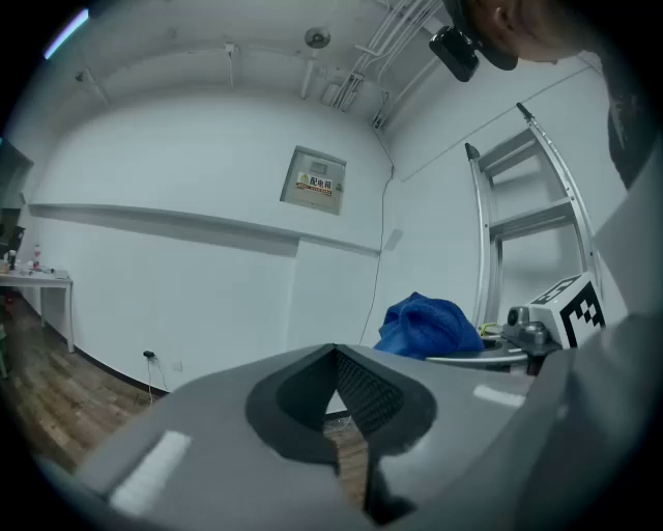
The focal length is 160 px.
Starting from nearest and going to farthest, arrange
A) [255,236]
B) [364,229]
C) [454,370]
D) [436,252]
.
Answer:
[454,370] < [436,252] < [255,236] < [364,229]

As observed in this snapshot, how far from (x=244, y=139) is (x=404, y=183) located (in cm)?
143.0

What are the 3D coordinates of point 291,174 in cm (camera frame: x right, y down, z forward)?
(-33.7, -73.0, 112.8)

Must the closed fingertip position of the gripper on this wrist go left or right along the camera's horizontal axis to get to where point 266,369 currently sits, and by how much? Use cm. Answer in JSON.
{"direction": "left", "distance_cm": 4.2}

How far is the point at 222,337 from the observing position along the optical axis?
0.93 m

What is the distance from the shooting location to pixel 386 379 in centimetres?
6.1

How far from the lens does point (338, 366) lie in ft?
0.33

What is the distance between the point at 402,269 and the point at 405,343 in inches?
44.40

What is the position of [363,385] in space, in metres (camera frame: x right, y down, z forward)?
(0.016, 0.067, 0.074)

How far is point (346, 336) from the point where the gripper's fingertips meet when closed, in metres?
1.16

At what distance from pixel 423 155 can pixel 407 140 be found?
0.34 metres

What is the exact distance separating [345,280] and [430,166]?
3.716 ft

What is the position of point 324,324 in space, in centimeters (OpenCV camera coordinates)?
(-6.5, 43.0, 110.6)

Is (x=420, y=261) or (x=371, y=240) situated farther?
(x=371, y=240)

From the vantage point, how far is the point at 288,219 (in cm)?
104.8

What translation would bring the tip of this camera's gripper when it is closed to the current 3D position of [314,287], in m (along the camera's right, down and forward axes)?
(-0.146, 0.106, 1.000)

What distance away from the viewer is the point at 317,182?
119.7 cm

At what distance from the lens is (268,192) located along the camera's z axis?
1018 millimetres

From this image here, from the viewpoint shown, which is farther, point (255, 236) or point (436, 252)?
point (255, 236)

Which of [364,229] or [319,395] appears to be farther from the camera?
[364,229]

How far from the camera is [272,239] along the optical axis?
3.775 ft

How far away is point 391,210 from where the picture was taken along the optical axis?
124.7cm

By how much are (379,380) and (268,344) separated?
4.030 ft

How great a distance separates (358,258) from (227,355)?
1.26 metres

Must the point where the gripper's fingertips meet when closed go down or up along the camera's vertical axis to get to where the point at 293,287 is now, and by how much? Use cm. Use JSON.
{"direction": "down", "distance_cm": 10.1}

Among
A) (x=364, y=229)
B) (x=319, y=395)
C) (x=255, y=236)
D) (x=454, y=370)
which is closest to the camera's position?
(x=454, y=370)

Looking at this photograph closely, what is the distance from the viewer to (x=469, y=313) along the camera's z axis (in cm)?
65.8
